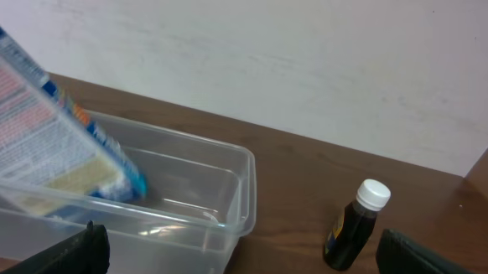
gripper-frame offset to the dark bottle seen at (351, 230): Right by 0.118 metres, down by 0.132 metres, forward by 0.161 metres
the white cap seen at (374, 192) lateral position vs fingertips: Right by 0.134 metres
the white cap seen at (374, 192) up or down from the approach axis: Down
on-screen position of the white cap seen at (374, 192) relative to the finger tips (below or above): Above
